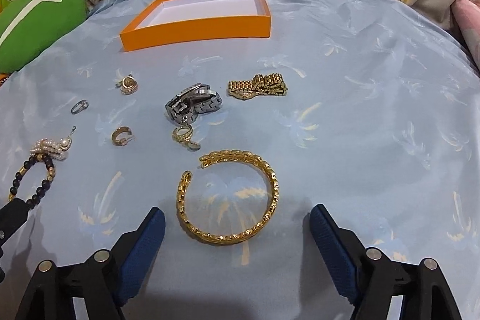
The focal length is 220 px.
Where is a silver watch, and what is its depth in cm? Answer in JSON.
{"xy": [196, 99], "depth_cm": 16.1}
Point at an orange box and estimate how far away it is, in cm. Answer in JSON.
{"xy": [168, 28], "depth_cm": 23.9}
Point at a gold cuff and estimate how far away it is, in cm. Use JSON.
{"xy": [226, 155], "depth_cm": 14.3}
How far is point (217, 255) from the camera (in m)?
0.106
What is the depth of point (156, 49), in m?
0.253
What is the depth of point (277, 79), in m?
0.175
